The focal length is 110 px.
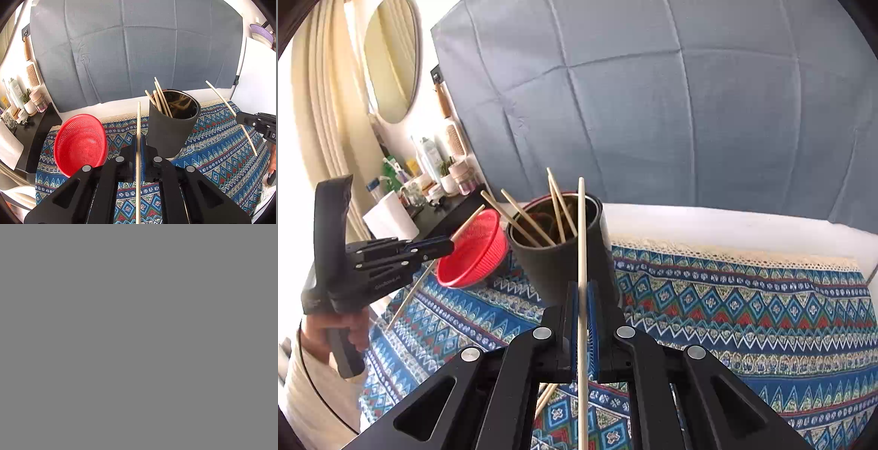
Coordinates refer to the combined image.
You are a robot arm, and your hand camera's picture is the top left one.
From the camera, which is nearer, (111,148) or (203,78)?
(111,148)

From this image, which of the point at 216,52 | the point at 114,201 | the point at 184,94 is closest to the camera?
the point at 114,201

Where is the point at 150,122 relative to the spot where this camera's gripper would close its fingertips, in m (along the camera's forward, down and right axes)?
(0.096, -0.013, 0.027)

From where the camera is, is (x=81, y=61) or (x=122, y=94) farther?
(x=122, y=94)

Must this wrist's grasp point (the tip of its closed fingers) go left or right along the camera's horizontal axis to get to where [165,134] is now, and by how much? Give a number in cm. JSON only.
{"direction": "right", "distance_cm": 5.4}

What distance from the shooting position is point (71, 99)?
0.420 meters

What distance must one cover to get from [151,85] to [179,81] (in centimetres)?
14.8

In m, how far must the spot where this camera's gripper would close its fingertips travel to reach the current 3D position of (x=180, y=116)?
0.169

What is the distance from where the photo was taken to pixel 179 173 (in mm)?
68

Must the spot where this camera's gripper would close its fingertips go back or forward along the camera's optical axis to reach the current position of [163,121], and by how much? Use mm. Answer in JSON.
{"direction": "forward", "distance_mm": 52}

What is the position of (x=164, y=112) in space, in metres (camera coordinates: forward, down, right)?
(0.240, -0.001, 0.062)

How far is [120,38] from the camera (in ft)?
1.001

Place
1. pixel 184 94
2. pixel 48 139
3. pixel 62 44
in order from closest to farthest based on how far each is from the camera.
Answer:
pixel 184 94
pixel 62 44
pixel 48 139

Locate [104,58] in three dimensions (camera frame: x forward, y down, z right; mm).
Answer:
(341, -197, -120)

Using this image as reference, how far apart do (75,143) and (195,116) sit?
340 millimetres

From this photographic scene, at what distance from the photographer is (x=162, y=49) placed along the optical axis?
35.6 centimetres

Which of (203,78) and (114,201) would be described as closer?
(114,201)

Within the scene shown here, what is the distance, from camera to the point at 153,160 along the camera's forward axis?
0.257ft

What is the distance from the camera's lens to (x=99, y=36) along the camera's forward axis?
0.281 metres

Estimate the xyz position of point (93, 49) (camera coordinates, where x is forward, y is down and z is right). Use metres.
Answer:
(0.310, -0.223, -0.155)

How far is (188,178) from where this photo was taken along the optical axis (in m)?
0.056

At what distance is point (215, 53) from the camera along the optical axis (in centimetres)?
38.5

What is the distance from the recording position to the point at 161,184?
0.058 metres

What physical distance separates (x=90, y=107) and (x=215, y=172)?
55.9cm

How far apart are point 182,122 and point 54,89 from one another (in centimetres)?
50.3

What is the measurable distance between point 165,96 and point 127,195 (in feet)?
0.865

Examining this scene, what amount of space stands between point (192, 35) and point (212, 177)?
1.749 ft
